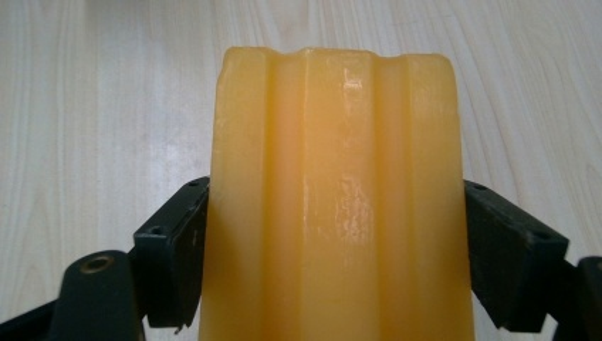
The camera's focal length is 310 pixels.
Q: Given the yellow-orange ribbed block located at column 334, row 176 and the spot at column 540, row 162, return the one farther from the camera. Format: JSON
A: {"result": "spot at column 540, row 162"}
Q: What's the camera's distance to the spot at column 236, row 289, in cm? Format: JSON
A: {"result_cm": 7.5}
Q: whats closer to the camera the spot at column 156, row 131 or the spot at column 331, row 151
Format: JSON
A: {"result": "spot at column 331, row 151"}
Q: what depth is the spot at column 426, row 272 at
Measure in cm. Format: JSON
A: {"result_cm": 7.5}
